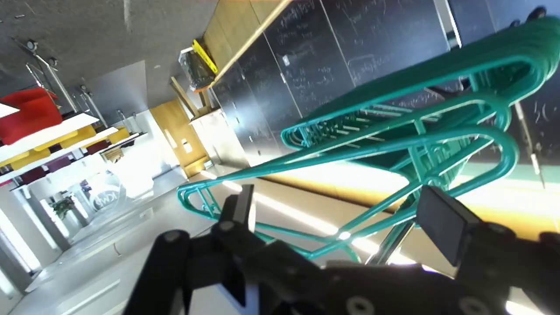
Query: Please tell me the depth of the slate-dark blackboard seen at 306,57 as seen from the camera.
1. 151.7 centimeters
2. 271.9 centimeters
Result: 2
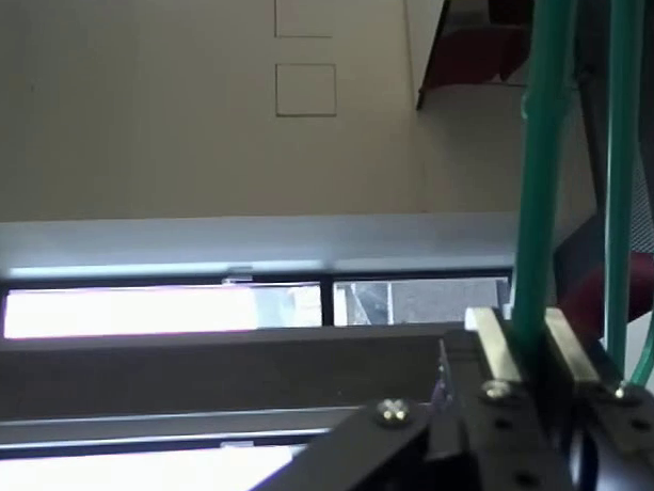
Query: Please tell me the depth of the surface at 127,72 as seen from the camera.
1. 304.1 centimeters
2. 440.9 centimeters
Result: 1
